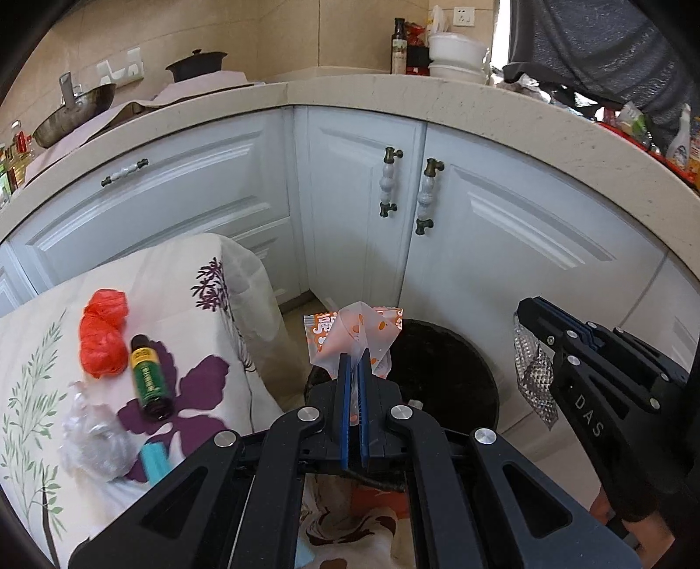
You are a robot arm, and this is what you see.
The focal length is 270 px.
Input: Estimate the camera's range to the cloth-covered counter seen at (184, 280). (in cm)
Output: About 22.6 centimeters.
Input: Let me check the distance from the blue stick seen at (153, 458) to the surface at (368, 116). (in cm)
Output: About 49.0 centimeters.
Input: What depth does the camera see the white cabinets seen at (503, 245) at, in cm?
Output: About 29.6 centimeters.
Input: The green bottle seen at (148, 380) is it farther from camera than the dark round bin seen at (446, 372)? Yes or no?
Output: No.
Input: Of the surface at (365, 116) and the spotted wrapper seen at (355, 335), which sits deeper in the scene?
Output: The surface at (365, 116).
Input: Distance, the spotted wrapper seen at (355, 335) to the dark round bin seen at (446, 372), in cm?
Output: About 35.3 centimeters.
